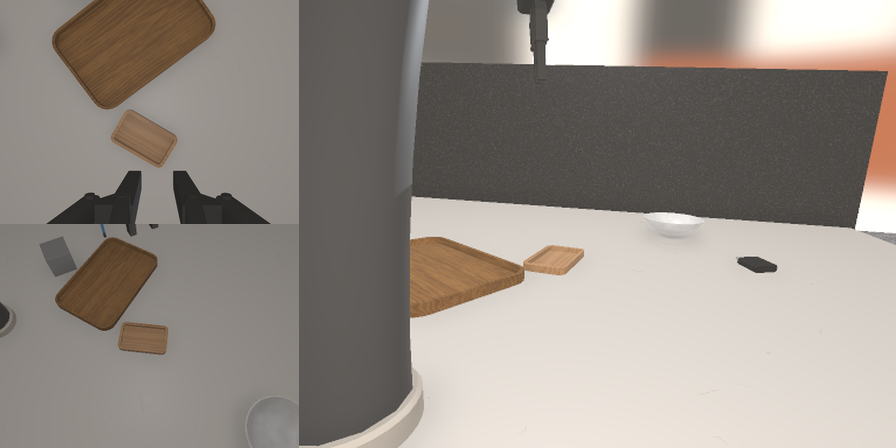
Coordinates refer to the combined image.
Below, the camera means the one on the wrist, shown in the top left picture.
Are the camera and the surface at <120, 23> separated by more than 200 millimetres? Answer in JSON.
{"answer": true}

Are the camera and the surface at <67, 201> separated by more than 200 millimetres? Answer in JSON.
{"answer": true}

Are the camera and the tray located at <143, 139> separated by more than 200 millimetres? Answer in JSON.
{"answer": true}

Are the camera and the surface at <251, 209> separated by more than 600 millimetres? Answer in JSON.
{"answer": false}

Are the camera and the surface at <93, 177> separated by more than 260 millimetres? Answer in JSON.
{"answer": true}

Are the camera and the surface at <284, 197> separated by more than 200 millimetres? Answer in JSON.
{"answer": true}

